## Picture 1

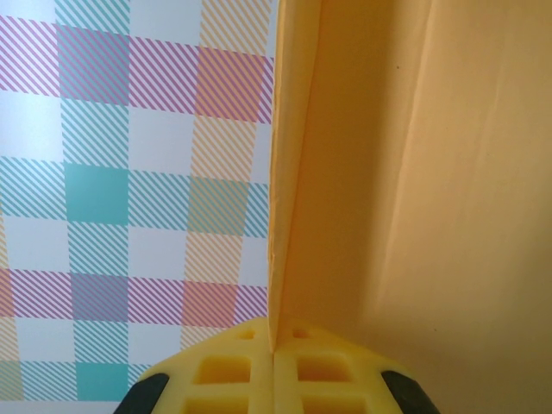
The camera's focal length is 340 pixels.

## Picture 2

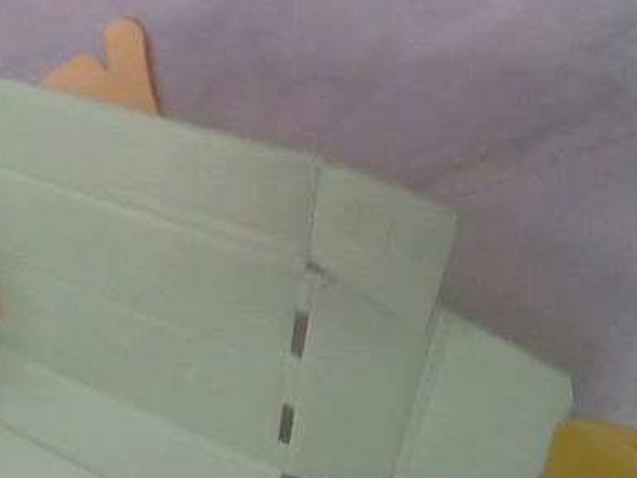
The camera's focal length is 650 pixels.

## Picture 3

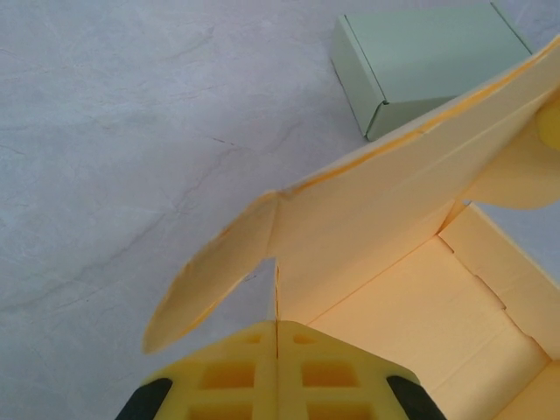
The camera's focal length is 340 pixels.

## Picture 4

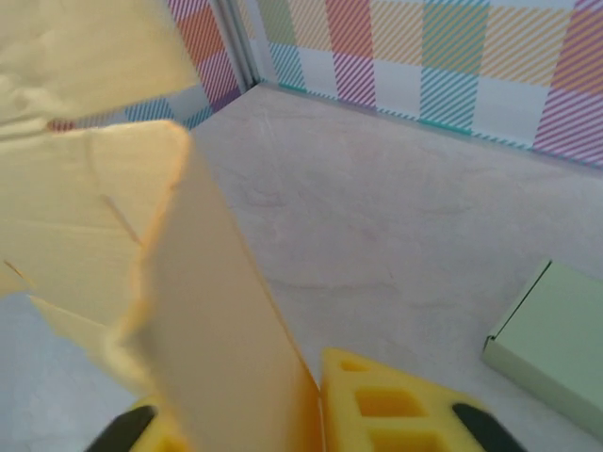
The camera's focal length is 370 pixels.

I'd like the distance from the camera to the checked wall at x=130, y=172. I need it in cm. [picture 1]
roughly 48.5cm
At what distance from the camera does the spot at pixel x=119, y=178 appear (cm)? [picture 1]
roughly 48.6cm
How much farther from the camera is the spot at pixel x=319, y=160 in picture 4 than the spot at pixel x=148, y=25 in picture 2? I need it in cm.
13.4cm
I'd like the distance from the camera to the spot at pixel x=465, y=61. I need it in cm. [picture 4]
roughly 50.0cm
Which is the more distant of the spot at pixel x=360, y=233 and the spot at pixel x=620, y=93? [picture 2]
the spot at pixel x=620, y=93
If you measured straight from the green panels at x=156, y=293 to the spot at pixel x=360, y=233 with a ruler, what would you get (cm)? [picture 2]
roughly 8.8cm
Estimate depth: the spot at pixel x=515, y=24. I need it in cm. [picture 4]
roughly 43.2cm
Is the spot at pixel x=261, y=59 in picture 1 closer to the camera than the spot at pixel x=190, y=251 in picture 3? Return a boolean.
false
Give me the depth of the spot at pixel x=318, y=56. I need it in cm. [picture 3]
roughly 32.5cm
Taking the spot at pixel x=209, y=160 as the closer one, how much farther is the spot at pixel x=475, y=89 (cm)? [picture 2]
roughly 9.6cm
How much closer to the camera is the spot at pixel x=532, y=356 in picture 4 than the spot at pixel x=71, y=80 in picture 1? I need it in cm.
15.4cm
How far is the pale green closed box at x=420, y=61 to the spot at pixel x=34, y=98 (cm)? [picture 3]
roughly 31.5cm
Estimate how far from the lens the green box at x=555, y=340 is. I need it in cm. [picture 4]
roughly 29.0cm
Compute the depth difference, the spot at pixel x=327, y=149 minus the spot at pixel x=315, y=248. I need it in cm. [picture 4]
roughly 13.1cm
